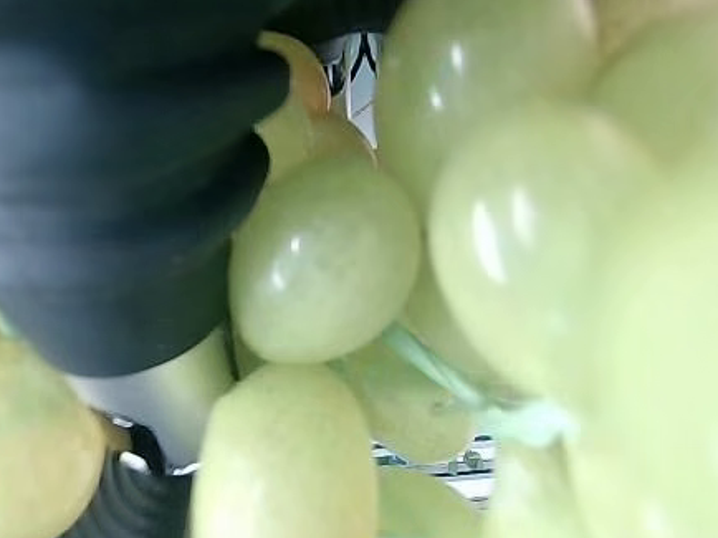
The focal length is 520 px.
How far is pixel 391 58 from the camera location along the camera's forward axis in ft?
0.233

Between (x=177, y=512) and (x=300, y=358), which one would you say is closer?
(x=300, y=358)

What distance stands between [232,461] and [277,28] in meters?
0.059

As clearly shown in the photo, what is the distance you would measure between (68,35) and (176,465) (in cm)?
6.9

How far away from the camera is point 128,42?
4.5 centimetres

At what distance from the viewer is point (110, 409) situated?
7.6 centimetres

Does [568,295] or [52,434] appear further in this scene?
[52,434]

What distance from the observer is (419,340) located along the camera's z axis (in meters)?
0.083

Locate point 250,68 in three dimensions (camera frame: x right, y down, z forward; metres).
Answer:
(-0.011, -0.021, 0.056)

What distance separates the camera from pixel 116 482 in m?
0.099

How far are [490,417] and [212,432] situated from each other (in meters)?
0.042

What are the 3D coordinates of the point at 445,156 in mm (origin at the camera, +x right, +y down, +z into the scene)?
(11, -14, 67)

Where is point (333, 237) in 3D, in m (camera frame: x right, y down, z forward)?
(-0.003, -0.004, 0.063)

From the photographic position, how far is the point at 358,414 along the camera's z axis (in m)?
0.075

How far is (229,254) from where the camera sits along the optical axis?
0.221 ft

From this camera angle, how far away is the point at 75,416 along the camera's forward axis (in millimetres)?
87

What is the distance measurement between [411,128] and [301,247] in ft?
0.069

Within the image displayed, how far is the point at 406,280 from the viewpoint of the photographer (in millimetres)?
68

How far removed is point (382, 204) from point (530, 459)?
1.59 inches

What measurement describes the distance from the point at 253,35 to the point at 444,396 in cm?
5.9
